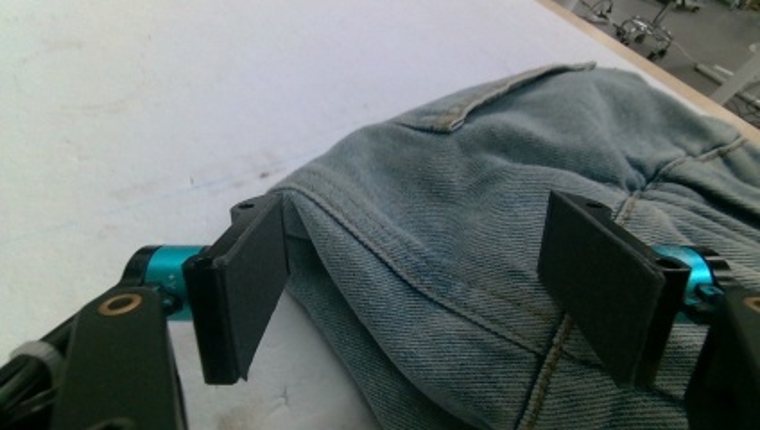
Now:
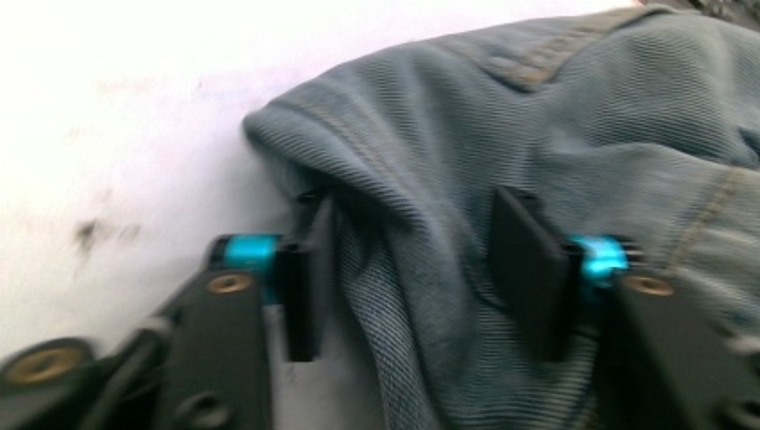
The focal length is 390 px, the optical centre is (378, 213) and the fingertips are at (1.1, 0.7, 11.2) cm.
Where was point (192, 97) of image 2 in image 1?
[188, 190]
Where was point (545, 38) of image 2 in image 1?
[464, 97]
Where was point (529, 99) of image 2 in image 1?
[452, 139]
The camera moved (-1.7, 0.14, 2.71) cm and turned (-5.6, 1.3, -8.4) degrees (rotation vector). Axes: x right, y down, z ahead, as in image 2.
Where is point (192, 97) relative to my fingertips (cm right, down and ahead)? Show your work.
In image 1: (188, 190)
Lens distortion: small
With the camera's turn undone = (188, 190) rotated by (5.6, -1.3, 8.4) degrees = (183, 122)
Parallax in y = 122 − 97 = 25 px
Pixels from centre = 122 − 213 = -91 px
Depth = (focal length × move down − pixels from centre × move ahead) / parallax = (390 × 0.14 − (-91) × 2.71) / 25 = (54.6 − (-246.61)) / 25 = 301.21 / 25 = 12.0 cm
Right of the camera = (x − centre x) × depth / focal length = (192 − 378) × 12.0 / 390 = -5.7 cm
Down from the camera = (y − centre y) × depth / focal length = (97 − 213) × 12.0 / 390 = -3.6 cm
From the fingertips = (right, down, depth) − fingertips = (-5.7, -3.6, 12.0) − (1.1, 0.7, 11.2) = (-6.8, -4.3, 0.8) cm
If I closed now, would that point be between the fingertips? no
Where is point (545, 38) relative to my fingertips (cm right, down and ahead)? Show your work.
In image 1: (464, 97)
Lens distortion: small
With the camera's turn undone = (464, 97) rotated by (5.6, -1.3, 8.4) degrees = (477, 69)
Parallax in x = 477 − 545 = -68 px
Pixels from centre = 477 − 378 = 99 px
Depth = (focal length × move right − pixels from centre × move ahead) / parallax = (390 × (-1.7) − 99 × 2.71) / (-68) = (-663 − 268.29) / (-68) = -931.29 / (-68) = 13.7 cm
Right of the camera = (x − centre x) × depth / focal length = (545 − 378) × 13.7 / 390 = 5.9 cm
Down from the camera = (y − centre y) × depth / focal length = (38 − 213) × 13.7 / 390 = -6.1 cm
From the fingertips = (right, down, depth) − fingertips = (5.9, -6.1, 13.7) − (1.1, 0.7, 11.2) = (4.8, -6.8, 2.5) cm
If I closed now, would that point be between the fingertips? no
